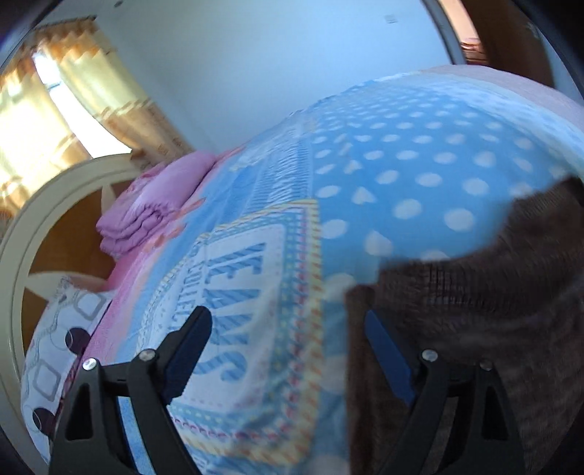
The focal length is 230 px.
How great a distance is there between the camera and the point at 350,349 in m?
0.134

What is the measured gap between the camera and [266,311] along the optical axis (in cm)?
20.8

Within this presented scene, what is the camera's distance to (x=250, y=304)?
226 millimetres

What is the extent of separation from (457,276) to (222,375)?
0.698 ft

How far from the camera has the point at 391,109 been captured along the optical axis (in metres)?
0.424

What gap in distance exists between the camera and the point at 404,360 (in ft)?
0.211

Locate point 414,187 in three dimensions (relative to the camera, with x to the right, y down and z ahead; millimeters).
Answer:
(153, -72, 225)

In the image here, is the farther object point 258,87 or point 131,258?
point 258,87

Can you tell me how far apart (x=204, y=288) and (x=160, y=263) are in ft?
0.743

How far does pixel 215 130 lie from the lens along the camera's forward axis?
186.5 centimetres

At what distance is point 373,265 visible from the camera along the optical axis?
186 millimetres

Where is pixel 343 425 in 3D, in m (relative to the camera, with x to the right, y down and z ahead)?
(0.037, 0.114, 0.106)

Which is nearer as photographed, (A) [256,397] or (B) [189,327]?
(B) [189,327]

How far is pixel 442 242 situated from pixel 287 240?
0.172m

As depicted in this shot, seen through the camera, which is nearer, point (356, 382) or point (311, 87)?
point (356, 382)

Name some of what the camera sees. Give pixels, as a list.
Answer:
- headboard [22,255]

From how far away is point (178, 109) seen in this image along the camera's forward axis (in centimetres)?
158.5

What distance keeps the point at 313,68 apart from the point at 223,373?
2.036 metres
